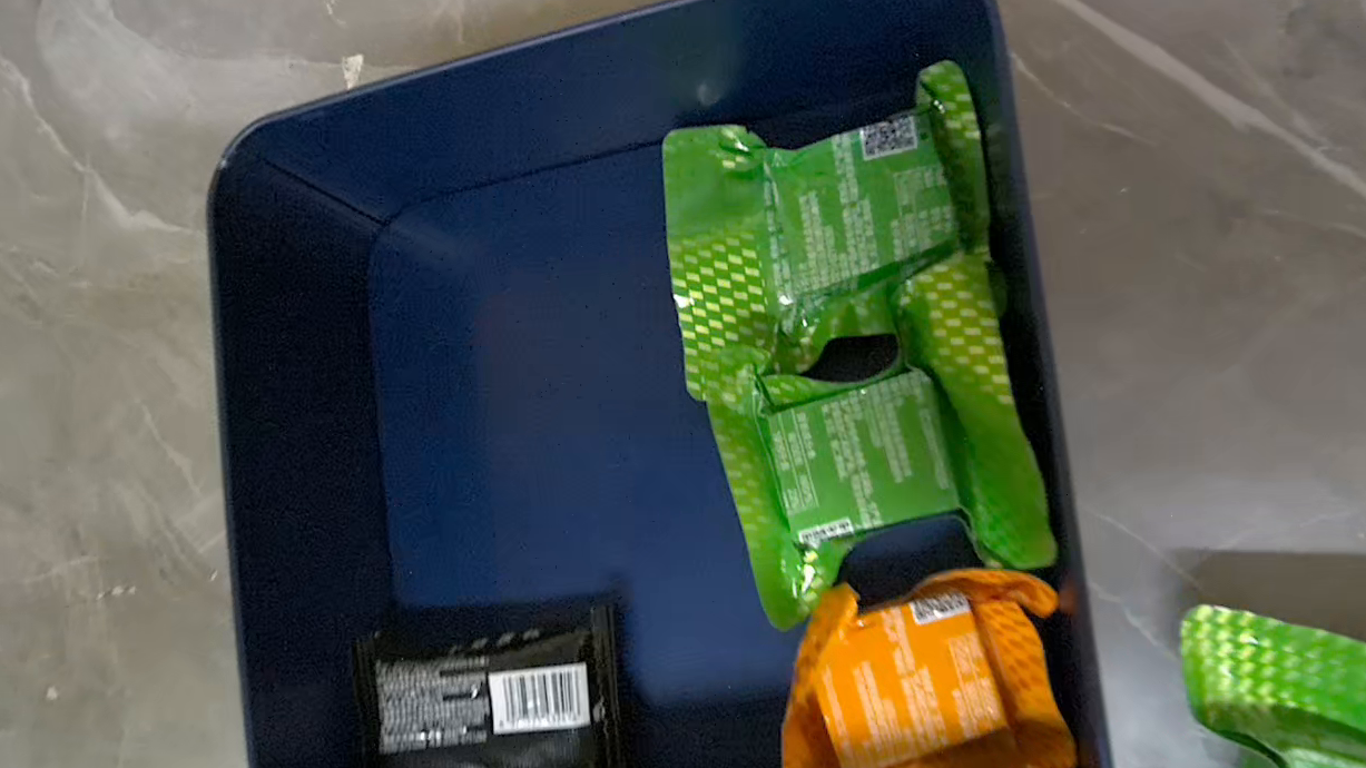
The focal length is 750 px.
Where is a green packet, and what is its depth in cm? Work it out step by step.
Location: (828, 242)
Edges: (686, 378), (997, 321)
Size in the image = √((997 − 686)² + (378 − 321)²) = 316 px
Actual size ≈ 8.0 cm
Depth = focal length × actual size ÷ size in the image = 750 × 8.0 ÷ 316 = 19.0 cm
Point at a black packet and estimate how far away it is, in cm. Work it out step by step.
Location: (494, 737)
Edges: (365, 729), (618, 707)
Size in the image = √((618 − 365)² + (729 − 707)²) = 254 px
Actual size ≈ 7.0 cm
Depth = focal length × actual size ÷ size in the image = 750 × 7.0 ÷ 254 = 20.7 cm
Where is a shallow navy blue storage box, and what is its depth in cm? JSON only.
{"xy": [464, 426], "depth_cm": 22.6}
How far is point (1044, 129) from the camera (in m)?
0.198
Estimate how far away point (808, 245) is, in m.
0.192
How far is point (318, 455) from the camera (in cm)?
20.7
